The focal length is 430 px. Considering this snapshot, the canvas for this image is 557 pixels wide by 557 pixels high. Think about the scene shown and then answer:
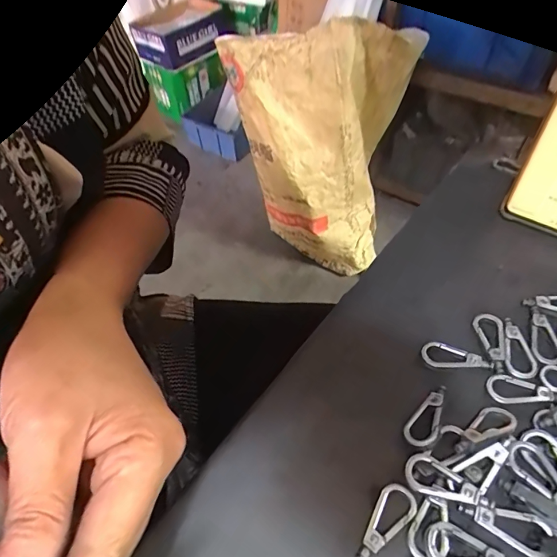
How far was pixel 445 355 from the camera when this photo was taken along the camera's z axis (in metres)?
0.236

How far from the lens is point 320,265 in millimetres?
1205

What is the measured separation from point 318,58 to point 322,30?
0.159 feet

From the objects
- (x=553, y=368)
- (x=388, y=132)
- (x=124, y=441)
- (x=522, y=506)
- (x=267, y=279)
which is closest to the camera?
(x=124, y=441)

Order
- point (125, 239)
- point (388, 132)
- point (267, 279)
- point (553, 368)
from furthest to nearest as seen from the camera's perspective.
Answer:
point (267, 279) > point (388, 132) > point (125, 239) > point (553, 368)

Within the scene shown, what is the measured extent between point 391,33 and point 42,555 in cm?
87.5

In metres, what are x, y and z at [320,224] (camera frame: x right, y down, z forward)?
(0.104, -0.134, 1.078)

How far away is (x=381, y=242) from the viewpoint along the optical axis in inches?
54.07

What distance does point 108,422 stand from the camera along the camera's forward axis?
16.4 centimetres

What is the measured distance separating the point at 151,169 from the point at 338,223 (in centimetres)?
83.2

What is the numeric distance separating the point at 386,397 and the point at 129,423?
129 millimetres

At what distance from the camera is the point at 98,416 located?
163mm

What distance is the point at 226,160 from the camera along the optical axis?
1.507 meters

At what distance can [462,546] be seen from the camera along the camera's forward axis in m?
0.179

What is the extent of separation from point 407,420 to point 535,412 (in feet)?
0.209

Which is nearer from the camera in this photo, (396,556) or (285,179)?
(396,556)

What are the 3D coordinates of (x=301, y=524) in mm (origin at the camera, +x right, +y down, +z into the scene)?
(10, 109, 192)

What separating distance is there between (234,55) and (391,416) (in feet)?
2.798

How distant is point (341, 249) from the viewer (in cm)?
111.6

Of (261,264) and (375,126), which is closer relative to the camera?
(375,126)

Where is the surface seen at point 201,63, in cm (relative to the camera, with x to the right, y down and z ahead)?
(-28.1, -79.0, 158.5)

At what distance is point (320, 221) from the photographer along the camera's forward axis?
106.8cm
